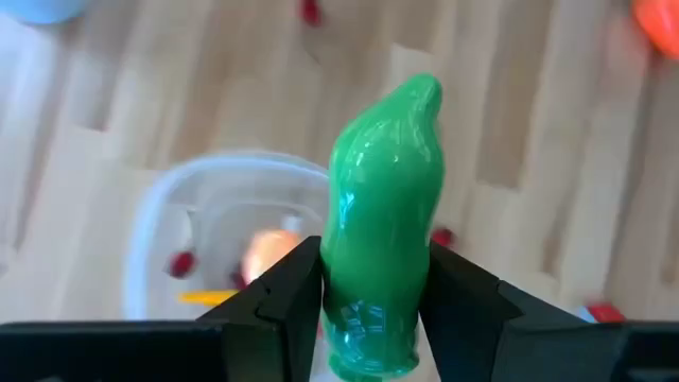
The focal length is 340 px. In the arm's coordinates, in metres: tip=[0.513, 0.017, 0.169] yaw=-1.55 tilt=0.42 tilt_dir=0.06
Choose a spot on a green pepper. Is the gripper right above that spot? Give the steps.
Green pepper: pixel (384, 224)
Where the gripper would land: (374, 254)
Error right in the image ≈ 0.000 m
Error up in the image ≈ 0.010 m
Image right, in the arm's axes = (cos(yaw), sin(yaw)) = (cos(-1.55), sin(-1.55)) = (0.021, -1.000)
Image up, in the arm's axes = (-sin(yaw), cos(yaw)) = (1.000, 0.021)
Move = error right · image right + error up · image up = 0.000 · (0.021, -1.000) + 0.010 · (1.000, 0.021) = (0.010, 0.000) m
New position = tip + move = (0.513, 0.017) + (0.010, 0.000) = (0.523, 0.017) m
Length of the move = √(0.010² + 0.000²) = 0.010 m
Lined up (within 0.02 m)? 0.010 < 0.02, so yes
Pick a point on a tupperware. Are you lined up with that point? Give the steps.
Tupperware: pixel (203, 249)
Where the gripper would land: (374, 254)
Error right in the image ≈ -0.127 m
Error up in the image ≈ -0.012 m
Image right, in the arm's axes = (cos(yaw), sin(yaw)) = (cos(-1.55), sin(-1.55)) = (0.021, -1.000)
Image up, in the arm's axes = (-sin(yaw), cos(yaw)) = (1.000, 0.021)
Move = error right · image right + error up · image up = -0.127 · (0.021, -1.000) + (-0.012) · (1.000, 0.021) = (-0.015, 0.127) m
New position = tip + move = (0.513, 0.017) + (-0.015, 0.127) = (0.498, 0.144) m
Length of the move = √((-0.015)² + 0.127²) = 0.128 m
Lined up (within 0.02 m)? 0.128 ≥ 0.02, so no
